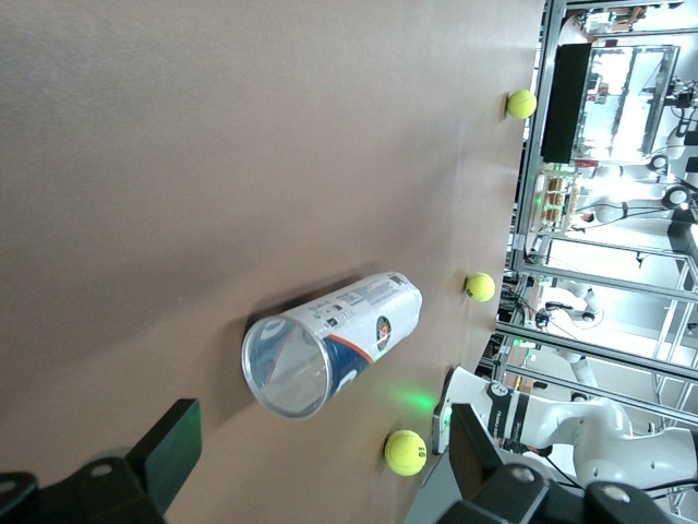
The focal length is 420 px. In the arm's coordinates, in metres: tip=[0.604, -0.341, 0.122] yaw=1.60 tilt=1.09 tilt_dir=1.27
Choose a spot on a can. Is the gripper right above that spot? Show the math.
Can: at (350, 338)
Going straight down, the gripper lands at: (122, 345)
Error right in the image ≈ 0.133 m
Error up in the image ≈ -0.050 m
Image right, in the arm's axes = (cos(yaw), sin(yaw)) = (cos(1.60), sin(1.60)) = (-0.029, 1.000)
Image up, in the arm's axes = (-sin(yaw), cos(yaw)) = (-1.000, -0.029)
Move = error right × image right + error up × image up = 0.133 × (-0.029, 1.000) + (-0.050) × (-1.000, -0.029) = (0.046, 0.134) m
Target = tip + move = (0.604, -0.341) + (0.046, 0.134) = (0.650, -0.207) m
Distance to move = √(0.046² + 0.134²) = 0.142 m
Lined up (within 0.02 m)? 0.142 ≥ 0.02, so no
